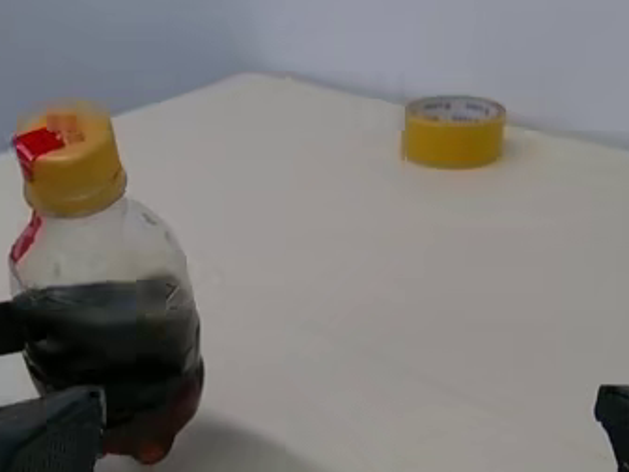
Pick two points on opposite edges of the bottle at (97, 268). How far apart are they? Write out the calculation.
Real size: about 13.7 cm
Edge pixels: (63, 105), (137, 459)
Apparent size = sqrt((137 - 63)^2 + (459 - 105)^2) = 362 px
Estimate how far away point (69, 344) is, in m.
0.254
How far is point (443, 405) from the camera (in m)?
0.361
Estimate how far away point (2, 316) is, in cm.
25.6
